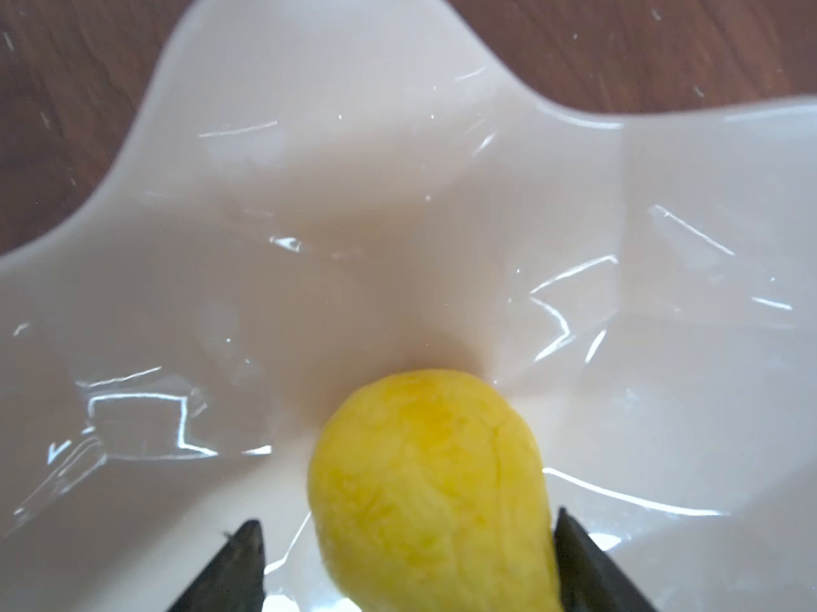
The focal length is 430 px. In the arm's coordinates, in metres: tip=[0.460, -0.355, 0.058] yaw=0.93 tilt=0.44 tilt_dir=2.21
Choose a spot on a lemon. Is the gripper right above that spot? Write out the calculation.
Lemon: at (430, 492)
Spot straight below the gripper: (407, 540)
Gap right in the image ~ 0.002 m
Gap up in the image ~ 0.017 m
Image right, in the arm's axes = (cos(yaw), sin(yaw)) = (cos(0.93), sin(0.93)) = (0.598, 0.802)
Image up, in the arm's axes = (-sin(yaw), cos(yaw)) = (-0.802, 0.598)
Move = gap right * image right + gap up * image up = 0.002 * (0.598, 0.802) + 0.017 * (-0.802, 0.598) = (-0.012, 0.012) m
Target = tip + move = (0.460, -0.355) + (-0.012, 0.012) = (0.448, -0.343) m
Distance to move = sqrt((-0.012)**2 + 0.012**2) = 0.017 m
Lined up (within 0.02 m)? 0.017 < 0.02, so yes
